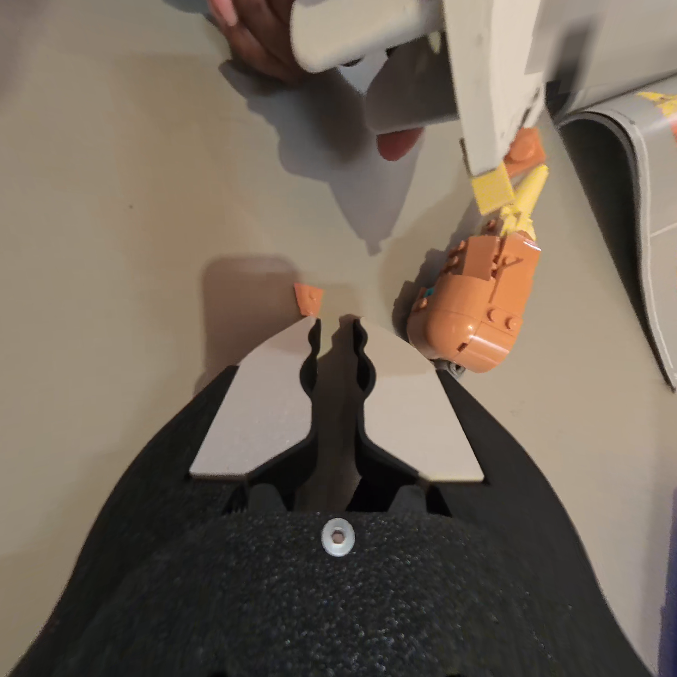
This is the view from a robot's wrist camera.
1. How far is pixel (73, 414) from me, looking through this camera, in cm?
13.0
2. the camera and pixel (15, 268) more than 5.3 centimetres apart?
Yes.
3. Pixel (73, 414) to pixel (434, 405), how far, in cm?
15.7
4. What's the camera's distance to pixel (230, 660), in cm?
3.8
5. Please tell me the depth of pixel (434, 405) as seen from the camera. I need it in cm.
8.2
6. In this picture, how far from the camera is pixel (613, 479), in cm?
16.6
